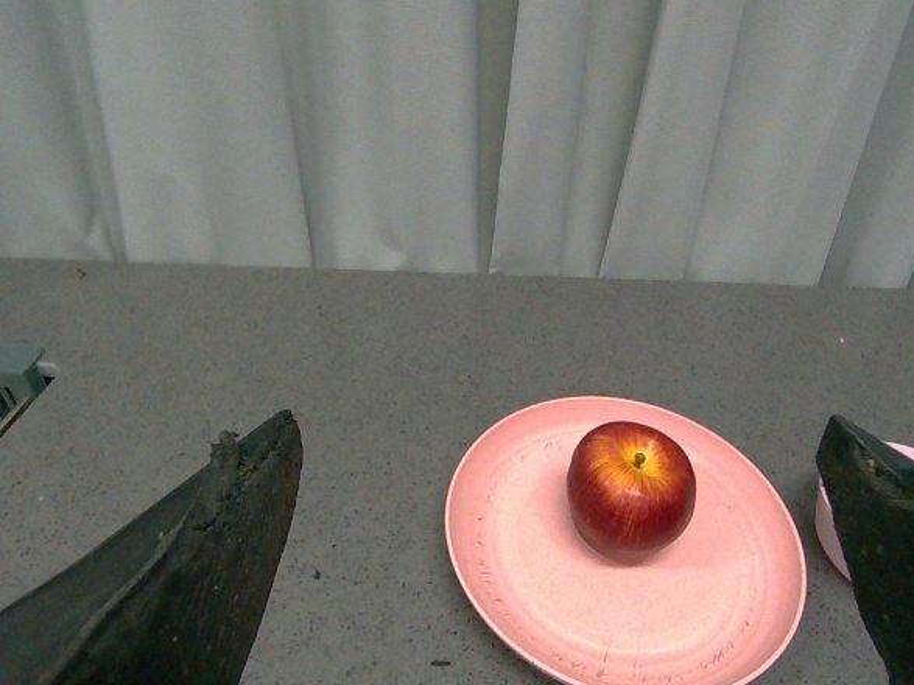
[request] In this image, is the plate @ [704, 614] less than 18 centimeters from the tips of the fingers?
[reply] no
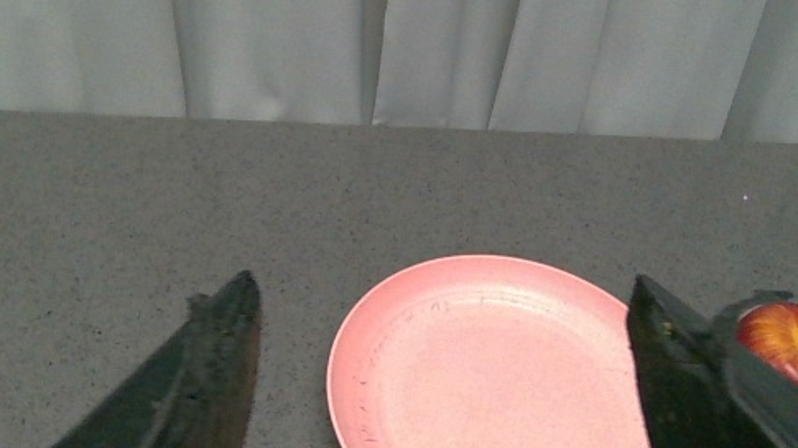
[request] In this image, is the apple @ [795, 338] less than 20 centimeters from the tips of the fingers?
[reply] no
